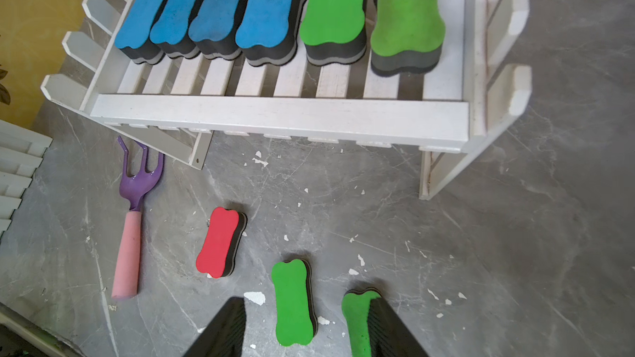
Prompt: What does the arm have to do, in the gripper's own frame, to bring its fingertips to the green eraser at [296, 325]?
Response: 0.7 cm to the left, 13.6 cm down, 8.2 cm forward

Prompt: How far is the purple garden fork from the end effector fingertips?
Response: 35.4 cm

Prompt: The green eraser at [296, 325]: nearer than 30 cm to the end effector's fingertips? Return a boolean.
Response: true

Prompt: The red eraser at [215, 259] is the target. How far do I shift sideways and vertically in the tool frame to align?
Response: 9.8 cm to the left, 11.1 cm down

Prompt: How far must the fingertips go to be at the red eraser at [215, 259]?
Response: 20.2 cm

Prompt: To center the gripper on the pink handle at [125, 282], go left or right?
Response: left

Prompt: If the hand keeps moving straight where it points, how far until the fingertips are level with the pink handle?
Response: 14.3 cm

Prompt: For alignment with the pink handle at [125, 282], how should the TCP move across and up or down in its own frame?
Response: 21.9 cm to the left, 15.5 cm down

